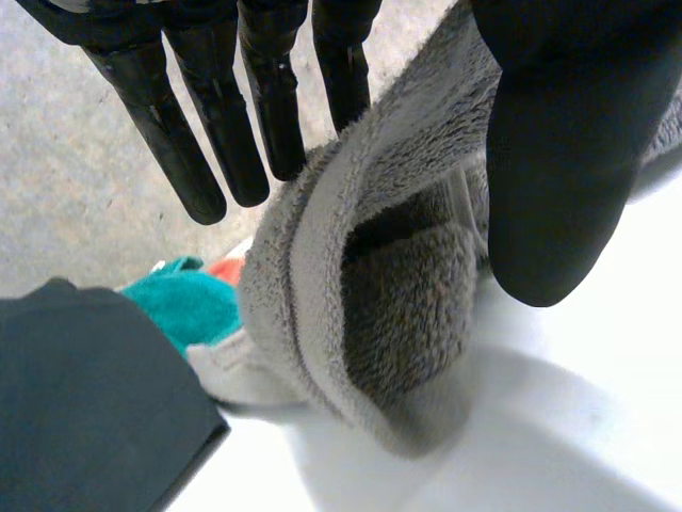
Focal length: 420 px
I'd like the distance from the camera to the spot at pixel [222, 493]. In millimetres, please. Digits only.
183
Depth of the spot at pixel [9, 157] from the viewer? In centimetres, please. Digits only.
51.0
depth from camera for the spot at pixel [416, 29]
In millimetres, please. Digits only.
708
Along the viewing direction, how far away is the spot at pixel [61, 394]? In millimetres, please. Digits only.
204
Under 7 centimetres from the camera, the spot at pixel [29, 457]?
No.
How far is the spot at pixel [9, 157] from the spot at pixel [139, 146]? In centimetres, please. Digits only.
14.7
